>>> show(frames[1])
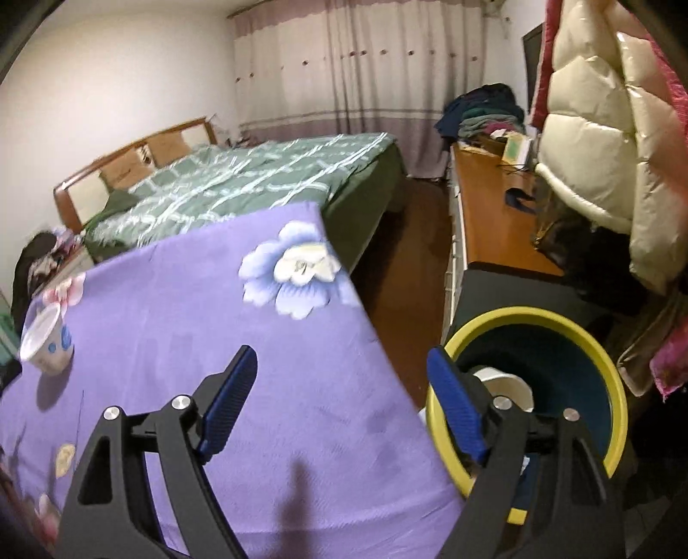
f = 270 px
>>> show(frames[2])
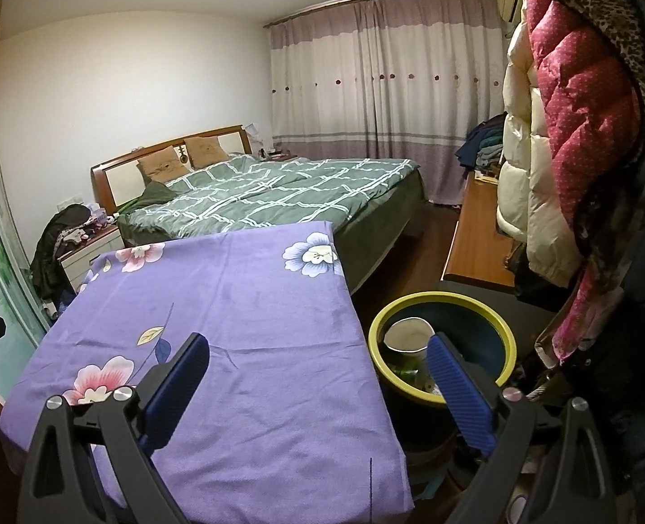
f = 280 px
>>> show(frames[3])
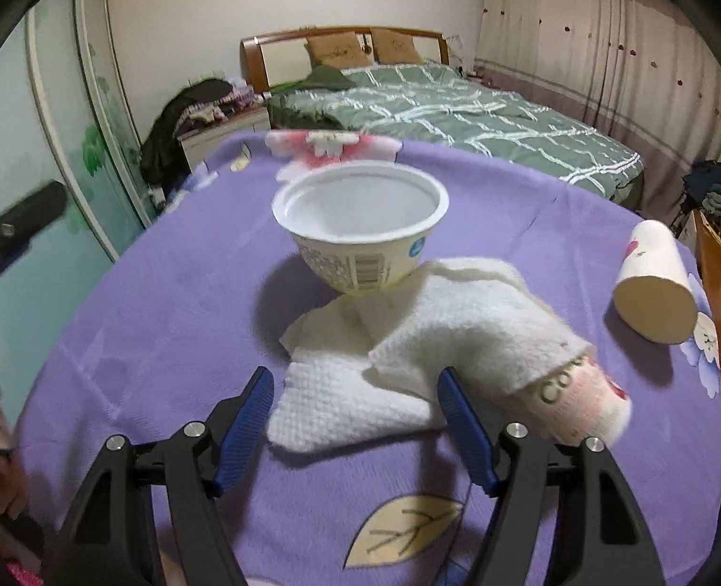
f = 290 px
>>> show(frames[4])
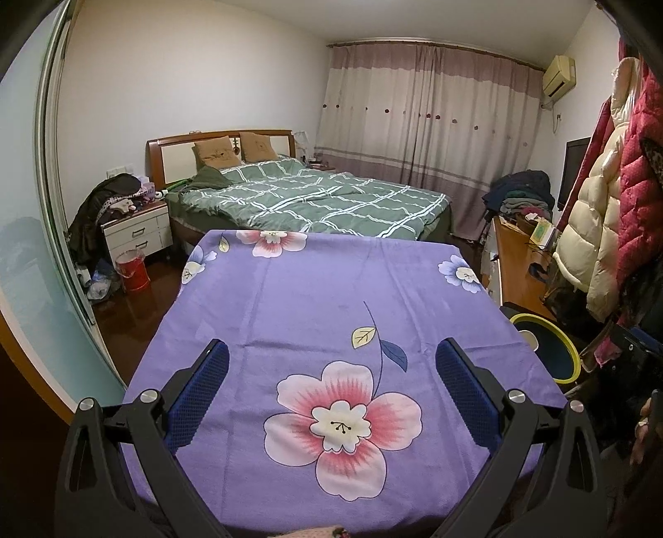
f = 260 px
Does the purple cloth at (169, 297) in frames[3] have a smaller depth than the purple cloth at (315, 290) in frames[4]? Yes.
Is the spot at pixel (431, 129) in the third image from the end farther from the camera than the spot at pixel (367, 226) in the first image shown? Yes.
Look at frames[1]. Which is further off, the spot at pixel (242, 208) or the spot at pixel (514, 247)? spot at pixel (242, 208)
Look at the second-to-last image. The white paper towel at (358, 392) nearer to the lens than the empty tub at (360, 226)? Yes.
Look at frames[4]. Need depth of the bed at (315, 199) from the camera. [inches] 61.6
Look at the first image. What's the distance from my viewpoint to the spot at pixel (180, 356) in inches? 7.4
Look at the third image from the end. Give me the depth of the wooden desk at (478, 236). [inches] 35.9
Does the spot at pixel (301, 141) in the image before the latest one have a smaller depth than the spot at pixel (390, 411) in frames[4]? No.
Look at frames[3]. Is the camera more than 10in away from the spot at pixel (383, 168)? No.
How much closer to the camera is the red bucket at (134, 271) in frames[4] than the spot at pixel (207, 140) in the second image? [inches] 45.5
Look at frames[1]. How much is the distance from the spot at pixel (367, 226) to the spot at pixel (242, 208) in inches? 25.1
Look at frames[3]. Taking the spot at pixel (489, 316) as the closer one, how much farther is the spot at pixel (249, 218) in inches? 4.7
